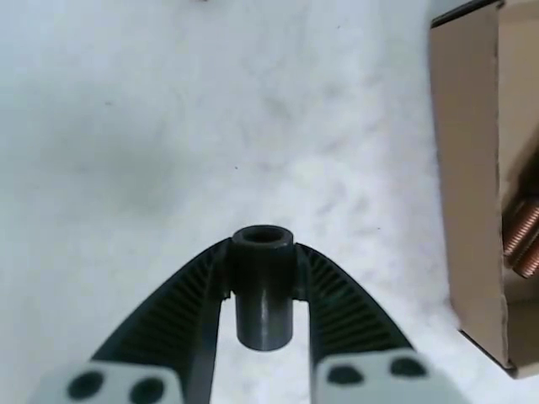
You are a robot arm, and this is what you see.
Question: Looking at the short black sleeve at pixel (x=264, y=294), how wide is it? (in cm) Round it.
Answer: 2 cm.

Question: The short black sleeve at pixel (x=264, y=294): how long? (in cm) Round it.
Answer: 4 cm.

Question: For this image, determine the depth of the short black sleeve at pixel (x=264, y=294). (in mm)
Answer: 121 mm.

